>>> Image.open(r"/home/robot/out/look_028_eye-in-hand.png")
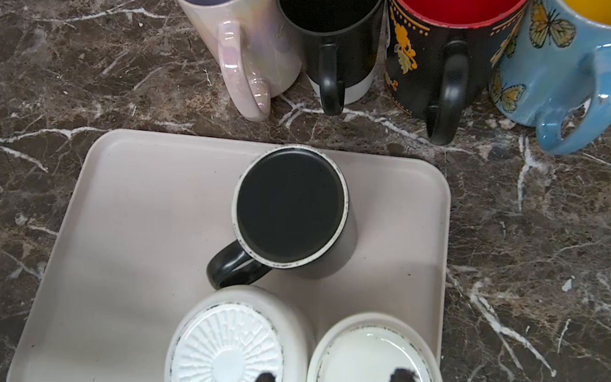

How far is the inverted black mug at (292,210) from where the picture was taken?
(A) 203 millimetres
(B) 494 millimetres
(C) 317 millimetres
(A)

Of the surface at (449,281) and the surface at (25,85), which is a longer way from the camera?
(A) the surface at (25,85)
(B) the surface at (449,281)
(A)

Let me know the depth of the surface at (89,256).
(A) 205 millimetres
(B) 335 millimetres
(B)

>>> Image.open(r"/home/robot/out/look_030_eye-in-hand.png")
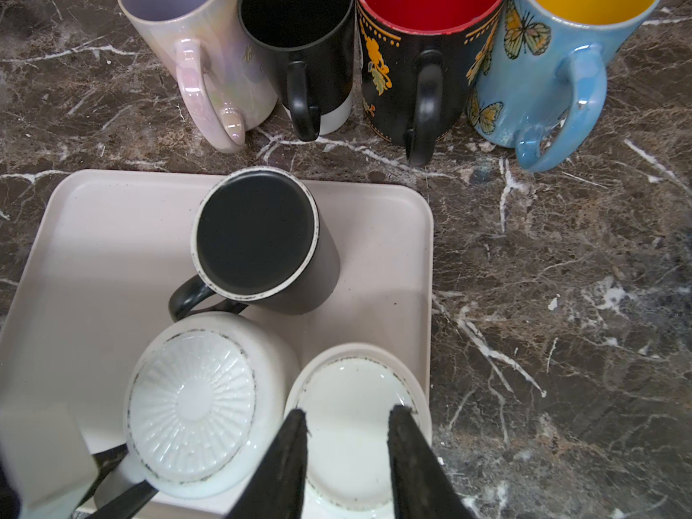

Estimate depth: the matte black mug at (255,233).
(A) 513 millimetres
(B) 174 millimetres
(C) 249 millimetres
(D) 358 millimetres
(B)

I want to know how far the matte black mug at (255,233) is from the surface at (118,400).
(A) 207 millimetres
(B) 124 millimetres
(A)

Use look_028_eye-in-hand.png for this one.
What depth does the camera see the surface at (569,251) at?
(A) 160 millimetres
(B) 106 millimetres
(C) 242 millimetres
(C)

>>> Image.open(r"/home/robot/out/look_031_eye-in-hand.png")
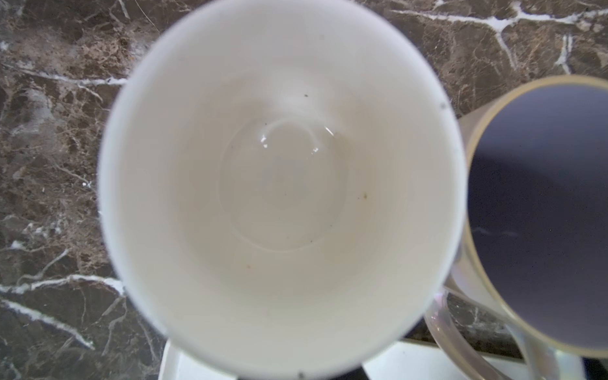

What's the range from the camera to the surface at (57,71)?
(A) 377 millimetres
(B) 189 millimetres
(B)

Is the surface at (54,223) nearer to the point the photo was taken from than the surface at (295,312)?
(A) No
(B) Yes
(A)

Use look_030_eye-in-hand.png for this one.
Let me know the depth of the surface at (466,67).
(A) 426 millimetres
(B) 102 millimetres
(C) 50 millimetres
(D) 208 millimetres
(D)

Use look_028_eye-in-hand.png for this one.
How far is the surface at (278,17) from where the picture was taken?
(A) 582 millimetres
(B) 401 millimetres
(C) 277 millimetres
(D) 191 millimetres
(C)

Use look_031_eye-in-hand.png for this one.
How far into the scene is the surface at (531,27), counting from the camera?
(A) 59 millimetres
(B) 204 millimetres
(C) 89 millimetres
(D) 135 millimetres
(B)

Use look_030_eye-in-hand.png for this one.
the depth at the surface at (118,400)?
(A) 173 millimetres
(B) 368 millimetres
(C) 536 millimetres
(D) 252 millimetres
(D)

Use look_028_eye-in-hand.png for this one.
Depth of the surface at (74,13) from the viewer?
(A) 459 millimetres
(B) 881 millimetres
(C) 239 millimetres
(A)

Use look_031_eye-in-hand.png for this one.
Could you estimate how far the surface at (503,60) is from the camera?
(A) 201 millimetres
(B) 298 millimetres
(A)

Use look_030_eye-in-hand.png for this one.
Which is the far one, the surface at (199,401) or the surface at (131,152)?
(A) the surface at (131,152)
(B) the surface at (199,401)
(A)

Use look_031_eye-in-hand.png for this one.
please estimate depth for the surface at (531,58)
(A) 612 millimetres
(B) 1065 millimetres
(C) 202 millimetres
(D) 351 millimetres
(C)

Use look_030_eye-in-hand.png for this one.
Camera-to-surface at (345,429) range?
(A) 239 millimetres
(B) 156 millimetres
(B)

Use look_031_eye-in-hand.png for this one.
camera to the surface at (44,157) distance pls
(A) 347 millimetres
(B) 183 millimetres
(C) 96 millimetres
(B)

